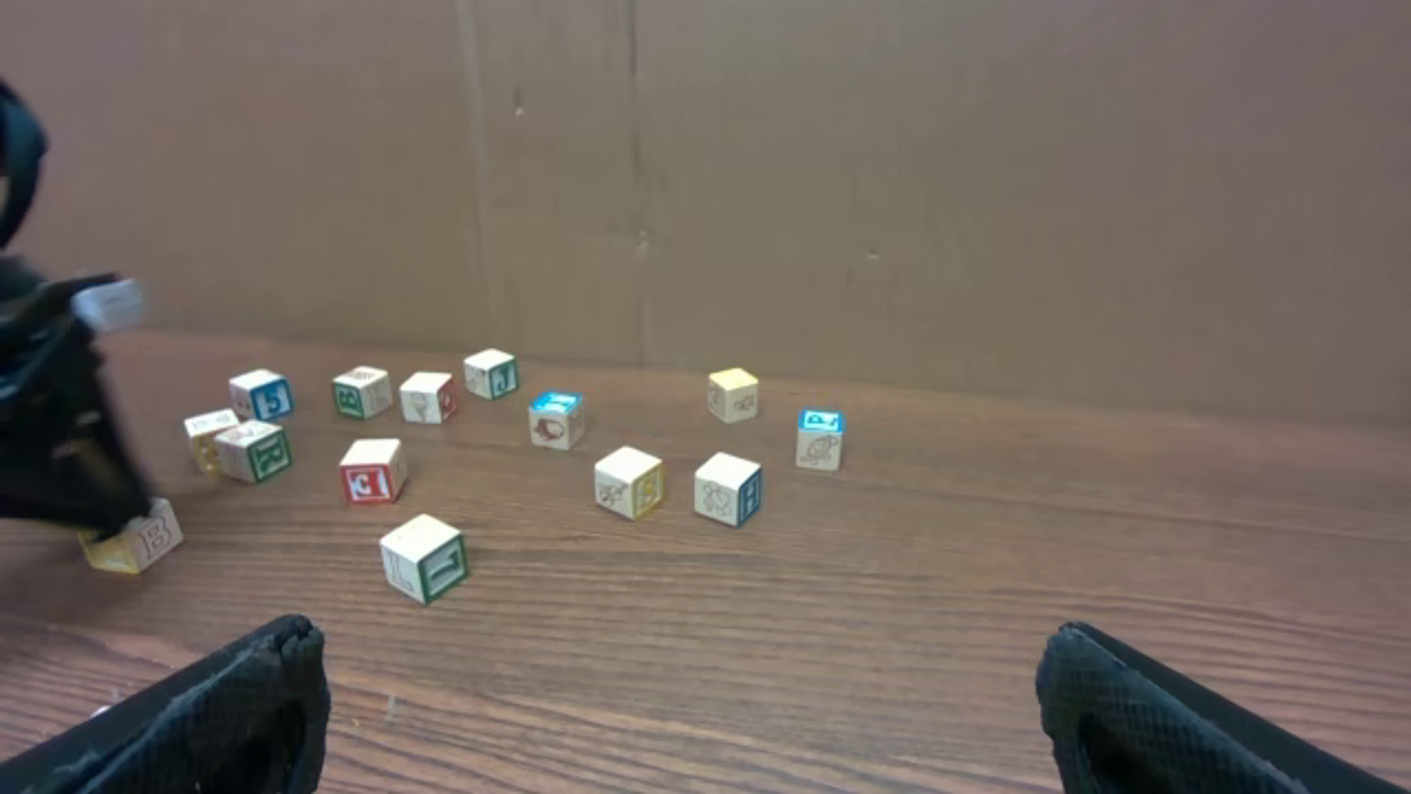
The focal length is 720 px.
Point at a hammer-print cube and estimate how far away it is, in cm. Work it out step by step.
Pixel: (375, 462)
Opposite edges: (373, 440), (373, 503)
Span in pixels = 503 - 440 = 63 px
Physical span ~ 4.0 cm
Distance from the camera = focal length * physical span / span in pixels = 720 * 4.0 / 63 = 45.7 cm
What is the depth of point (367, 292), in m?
0.689
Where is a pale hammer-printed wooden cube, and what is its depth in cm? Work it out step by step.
Pixel: (424, 548)
Opposite edges: (389, 581), (459, 535)
Span in pixels = sqrt((459 - 389)**2 + (581 - 535)**2) = 84 px
Physical span ~ 4.4 cm
Distance from the camera = focal length * physical span / span in pixels = 720 * 4.4 / 84 = 37.7 cm
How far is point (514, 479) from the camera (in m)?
0.480
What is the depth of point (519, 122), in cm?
58.9
